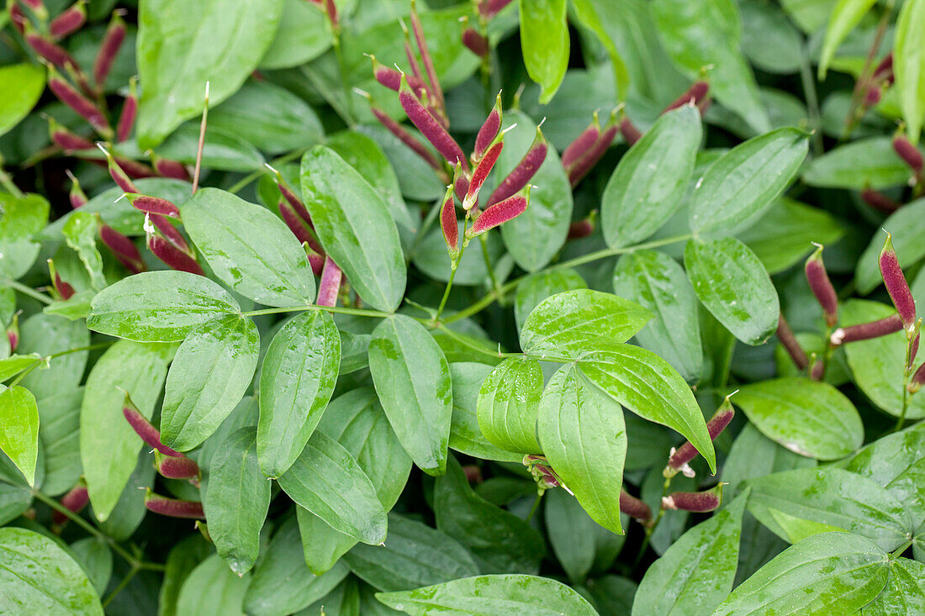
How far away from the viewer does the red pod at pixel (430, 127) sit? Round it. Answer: 0.31m
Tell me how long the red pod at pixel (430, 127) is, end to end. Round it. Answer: 0.04m
